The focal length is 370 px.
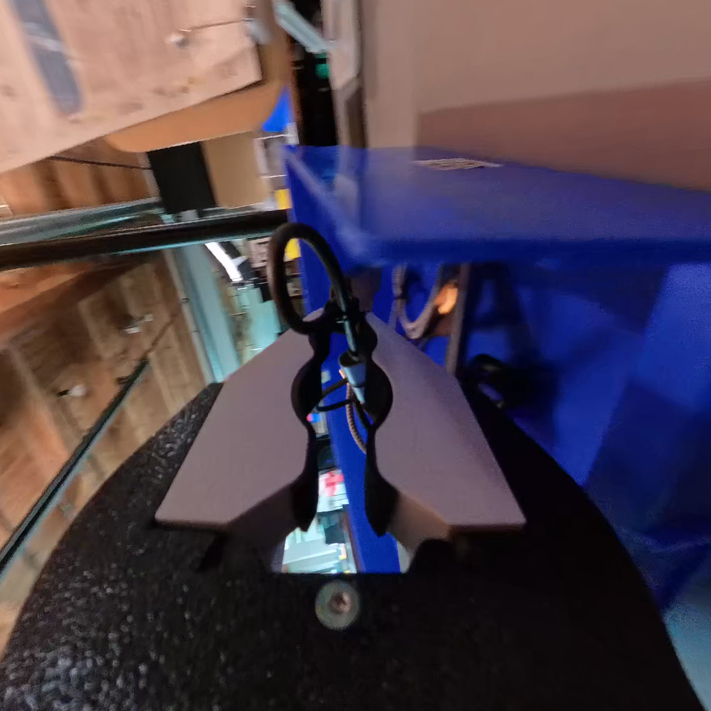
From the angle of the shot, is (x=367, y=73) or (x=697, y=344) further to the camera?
(x=367, y=73)

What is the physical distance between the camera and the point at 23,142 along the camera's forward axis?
44.4 cm

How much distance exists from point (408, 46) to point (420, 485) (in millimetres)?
312

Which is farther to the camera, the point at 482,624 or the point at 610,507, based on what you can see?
the point at 610,507

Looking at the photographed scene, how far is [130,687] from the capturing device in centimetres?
4.2

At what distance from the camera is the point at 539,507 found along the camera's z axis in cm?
6.8

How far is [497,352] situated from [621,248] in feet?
0.55

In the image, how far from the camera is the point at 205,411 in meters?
0.09

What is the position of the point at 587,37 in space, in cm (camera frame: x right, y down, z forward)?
(7.8, -10.7, 12.6)

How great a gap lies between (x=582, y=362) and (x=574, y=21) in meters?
0.12

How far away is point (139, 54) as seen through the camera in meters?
0.35

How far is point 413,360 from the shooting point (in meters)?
0.11

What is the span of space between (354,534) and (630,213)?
227 millimetres

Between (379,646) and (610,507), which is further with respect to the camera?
(610,507)

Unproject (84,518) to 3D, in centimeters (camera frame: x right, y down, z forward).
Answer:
(-4.7, 2.9, 6.2)

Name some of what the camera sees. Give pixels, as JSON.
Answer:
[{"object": "blue bin", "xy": [567, 208]}, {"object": "black cable", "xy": [282, 275]}]

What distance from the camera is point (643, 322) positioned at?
12.3 cm

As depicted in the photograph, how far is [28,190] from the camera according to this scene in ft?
11.26
